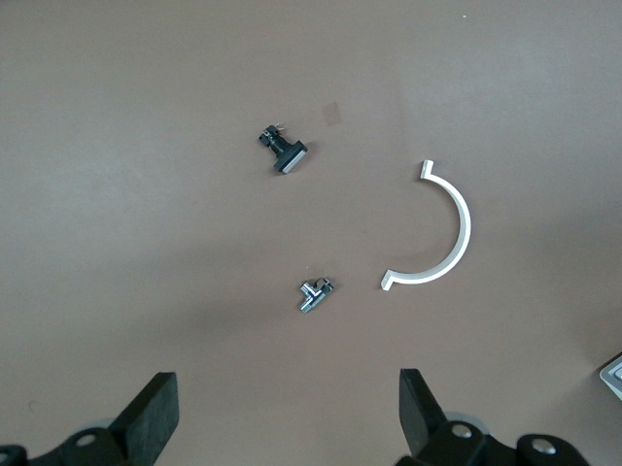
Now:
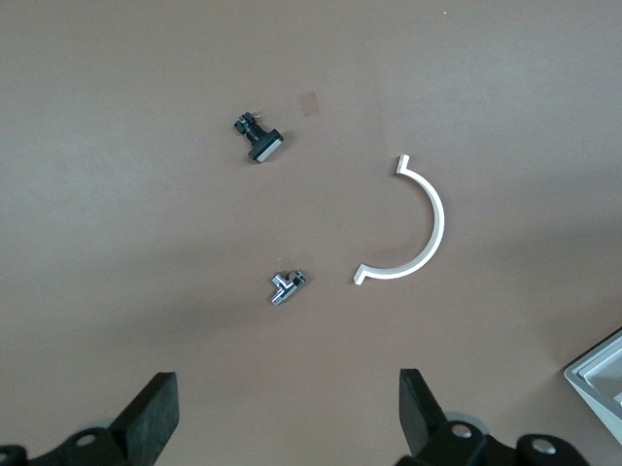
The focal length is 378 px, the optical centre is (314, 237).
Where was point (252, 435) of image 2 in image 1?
[285, 440]
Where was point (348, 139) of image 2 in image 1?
[371, 147]
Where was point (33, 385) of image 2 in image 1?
[75, 395]
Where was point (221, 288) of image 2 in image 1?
[250, 298]
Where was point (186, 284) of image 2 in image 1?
[216, 295]
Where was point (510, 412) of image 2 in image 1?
[545, 414]
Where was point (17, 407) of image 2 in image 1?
[62, 415]
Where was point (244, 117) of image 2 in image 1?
[268, 130]
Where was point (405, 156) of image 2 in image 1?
[429, 161]
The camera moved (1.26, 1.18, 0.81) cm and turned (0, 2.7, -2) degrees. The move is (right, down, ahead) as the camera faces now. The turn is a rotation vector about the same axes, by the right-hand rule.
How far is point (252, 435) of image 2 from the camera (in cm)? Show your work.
Match in image 1: (285, 440)
Lens distortion: small
With the camera's turn undone = (285, 440) rotated by (0, -2.7, 2) degrees = (260, 440)
Parallax in x = 260 − 252 = 8 px, too small to triangulate
Depth by eye ≈ 61.0 cm
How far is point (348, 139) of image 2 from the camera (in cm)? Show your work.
Match in image 1: (371, 147)
Lens distortion: small
With the camera's turn undone = (371, 147) rotated by (0, -2.7, 2) degrees = (356, 149)
Parallax in y = 149 − 139 = 10 px
Pixels from centre = 149 − 237 = -88 px
Depth = (focal length × move down − pixels from centre × move ahead) ÷ parallax = (378 × 1.18 − (-88) × 0.81) ÷ 10 = (446.04 − (-71.28)) ÷ 10 = 517.32 ÷ 10 = 51.7 cm
